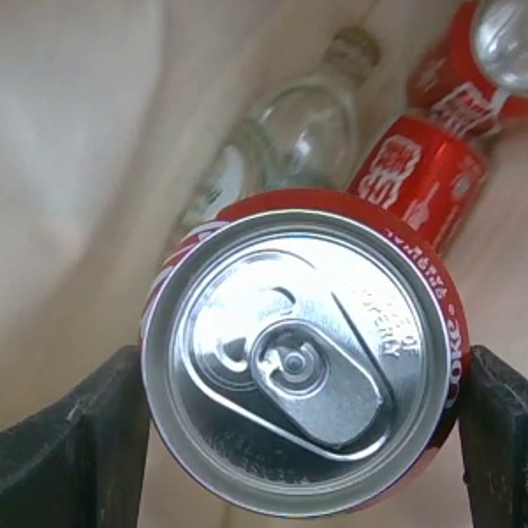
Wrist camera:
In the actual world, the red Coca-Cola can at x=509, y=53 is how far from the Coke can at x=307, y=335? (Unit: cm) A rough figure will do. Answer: 24
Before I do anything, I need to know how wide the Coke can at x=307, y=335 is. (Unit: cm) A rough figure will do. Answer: 6
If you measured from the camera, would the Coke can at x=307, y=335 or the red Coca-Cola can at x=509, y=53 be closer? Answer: Coke can
